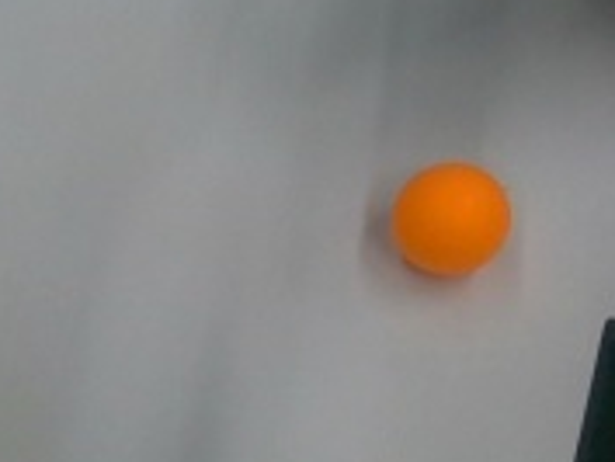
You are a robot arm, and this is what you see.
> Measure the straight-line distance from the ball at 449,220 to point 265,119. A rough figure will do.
About 102 mm
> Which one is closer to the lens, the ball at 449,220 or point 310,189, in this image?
The ball at 449,220
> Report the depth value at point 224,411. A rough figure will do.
About 274 mm
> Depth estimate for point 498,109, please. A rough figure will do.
About 340 mm
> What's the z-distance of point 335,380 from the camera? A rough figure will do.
About 281 mm
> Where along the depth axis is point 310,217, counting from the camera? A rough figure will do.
About 315 mm
